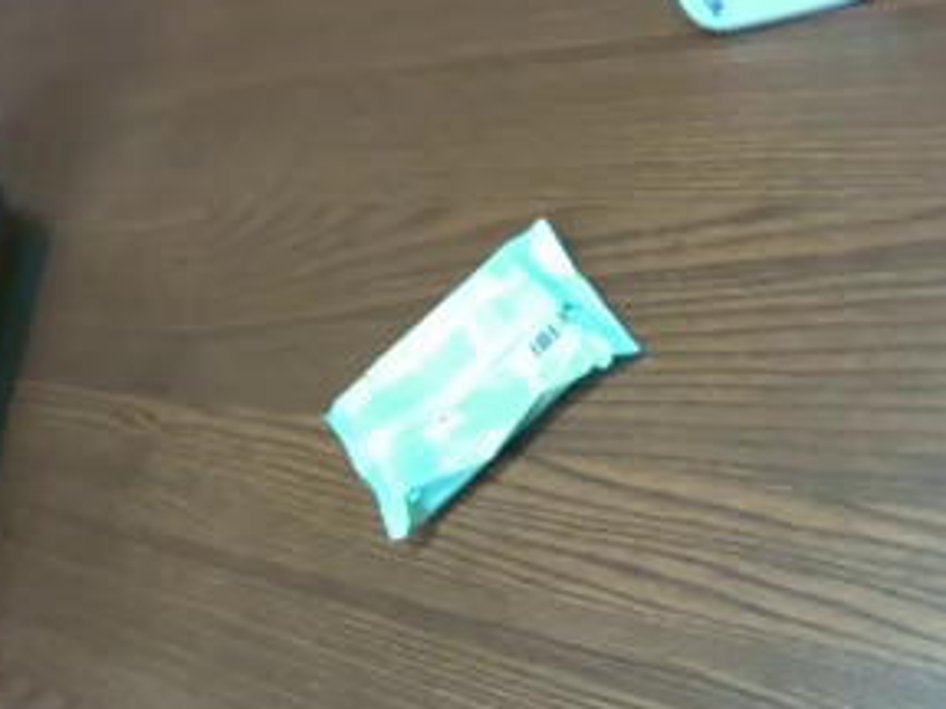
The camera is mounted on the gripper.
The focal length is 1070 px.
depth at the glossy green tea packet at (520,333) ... 44.7 cm.
